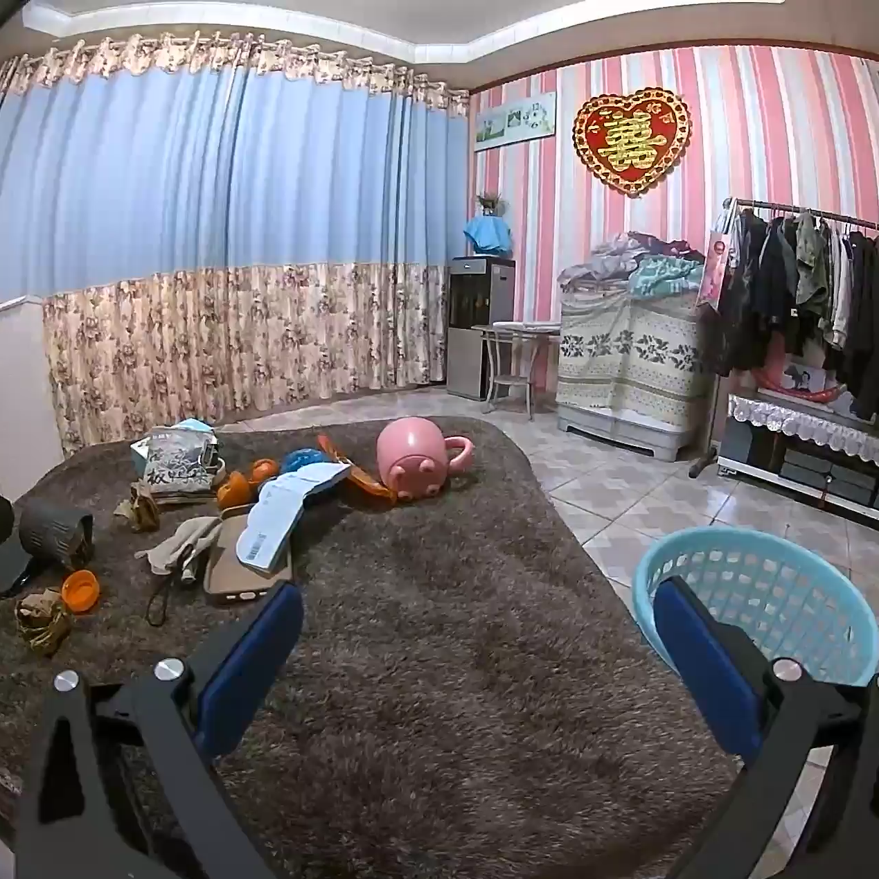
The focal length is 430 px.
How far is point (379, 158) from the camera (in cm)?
237.5
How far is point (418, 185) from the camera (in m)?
2.647
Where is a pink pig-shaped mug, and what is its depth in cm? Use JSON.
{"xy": [414, 467], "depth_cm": 42.6}
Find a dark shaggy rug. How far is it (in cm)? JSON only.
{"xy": [472, 723], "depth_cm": 20.1}
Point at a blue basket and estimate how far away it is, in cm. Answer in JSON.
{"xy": [760, 582], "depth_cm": 38.2}
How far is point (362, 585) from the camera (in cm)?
30.9
